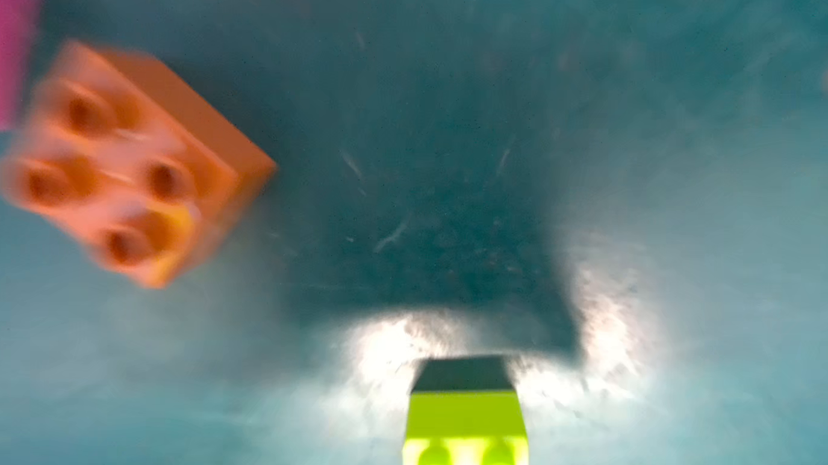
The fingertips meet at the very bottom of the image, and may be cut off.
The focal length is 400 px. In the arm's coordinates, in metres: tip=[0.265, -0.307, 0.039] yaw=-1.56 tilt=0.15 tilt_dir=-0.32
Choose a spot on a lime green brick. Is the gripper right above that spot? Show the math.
Lime green brick: at (461, 423)
Spot straight below the gripper: (467, 437)
Offset right in the image ≈ -0.001 m
Offset up in the image ≈ 0.000 m
Image right, in the arm's axes = (cos(yaw), sin(yaw)) = (cos(-1.56), sin(-1.56)) = (0.011, -1.000)
Image up, in the arm's axes = (-sin(yaw), cos(yaw)) = (1.000, 0.011)
Move = offset right · image right + offset up · image up = -0.001 · (0.011, -1.000) + 0.000 · (1.000, 0.011) = (0.000, 0.001) m
Target = tip + move = (0.265, -0.307) + (0.000, 0.001) = (0.265, -0.306) m
Distance to move = √(0.000² + 0.001²) = 0.001 m
Lined up (within 0.02 m)? 0.001 < 0.02, so yes
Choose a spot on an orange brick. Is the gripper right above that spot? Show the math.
Orange brick: at (132, 165)
Spot straight below the gripper: (467, 437)
Offset right in the image ≈ -0.067 m
Offset up in the image ≈ 0.065 m
Image right, in the arm's axes = (cos(yaw), sin(yaw)) = (cos(-1.56), sin(-1.56)) = (0.011, -1.000)
Image up, in the arm's axes = (-sin(yaw), cos(yaw)) = (1.000, 0.011)
Move = offset right · image right + offset up · image up = -0.067 · (0.011, -1.000) + 0.065 · (1.000, 0.011) = (0.064, 0.068) m
Target = tip + move = (0.265, -0.307) + (0.064, 0.068) = (0.329, -0.239) m
Distance to move = √(0.064² + 0.068²) = 0.093 m
Lined up (within 0.02 m)? 0.093 ≥ 0.02, so no
